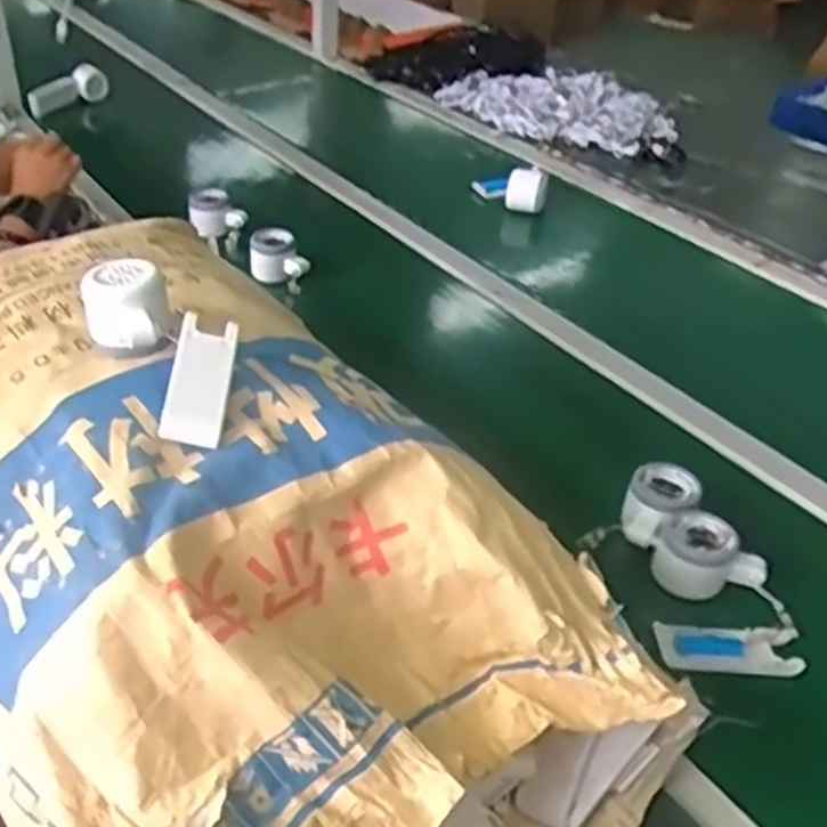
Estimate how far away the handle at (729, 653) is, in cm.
71.0
